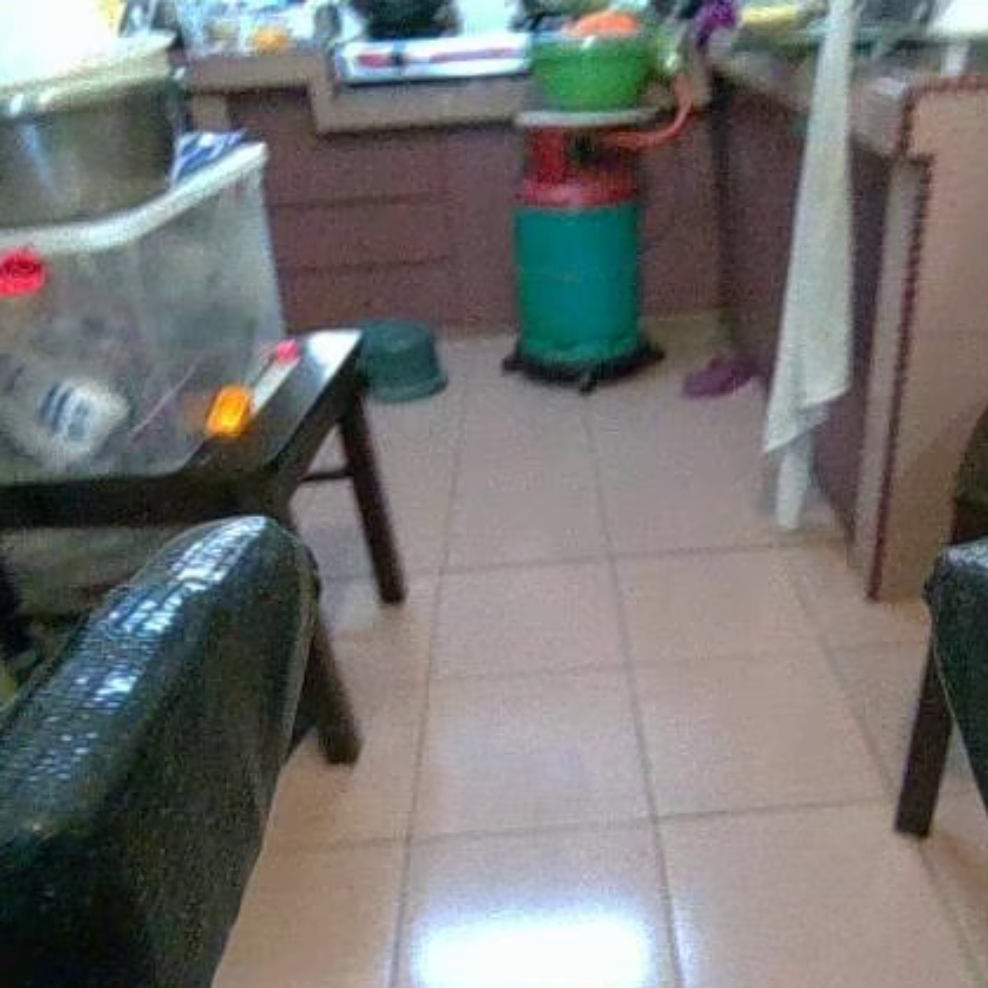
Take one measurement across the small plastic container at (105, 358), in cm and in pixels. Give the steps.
Actual span ≈ 24.1 cm
Endpoints: (72, 224), (134, 473)
Span in pixels = √((134 − 72)² + (473 − 224)²) = 257 px
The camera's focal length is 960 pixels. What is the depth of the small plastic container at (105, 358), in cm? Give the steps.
Distance = focal length × actual span / span in pixels = 960 × 24.1 / 257 = 90.0 cm
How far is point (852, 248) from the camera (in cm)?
132.5
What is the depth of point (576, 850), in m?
1.055
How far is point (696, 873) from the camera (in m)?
1.017
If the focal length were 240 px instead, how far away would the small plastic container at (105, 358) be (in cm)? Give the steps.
Distance = focal length × actual span / span in pixels = 240 × 24.1 / 257 = 22.5 cm
